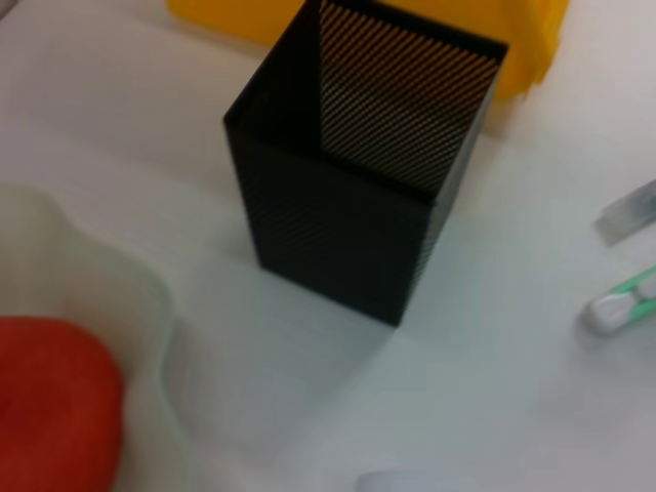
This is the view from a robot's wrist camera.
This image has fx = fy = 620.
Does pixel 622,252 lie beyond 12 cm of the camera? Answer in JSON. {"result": true}
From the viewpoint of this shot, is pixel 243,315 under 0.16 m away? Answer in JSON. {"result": false}
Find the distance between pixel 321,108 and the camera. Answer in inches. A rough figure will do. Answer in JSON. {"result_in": 11}
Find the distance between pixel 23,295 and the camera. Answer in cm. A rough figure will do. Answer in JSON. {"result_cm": 26}
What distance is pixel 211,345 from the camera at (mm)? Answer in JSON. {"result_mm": 278}
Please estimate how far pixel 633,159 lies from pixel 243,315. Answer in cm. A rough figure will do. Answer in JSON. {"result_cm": 21}
